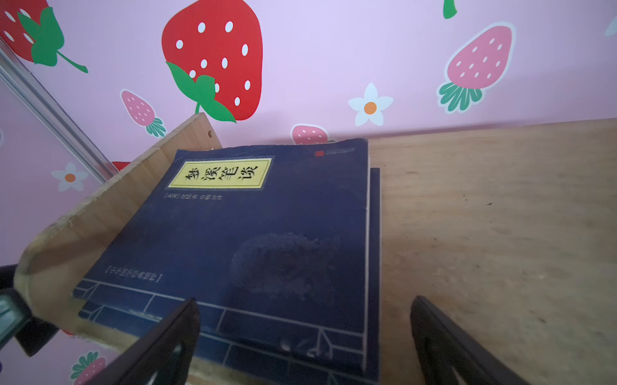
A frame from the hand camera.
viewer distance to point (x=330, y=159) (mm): 178
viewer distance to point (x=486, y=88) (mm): 285
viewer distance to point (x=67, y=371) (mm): 484
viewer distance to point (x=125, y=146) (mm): 507
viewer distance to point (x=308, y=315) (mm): 108
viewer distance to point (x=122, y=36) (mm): 351
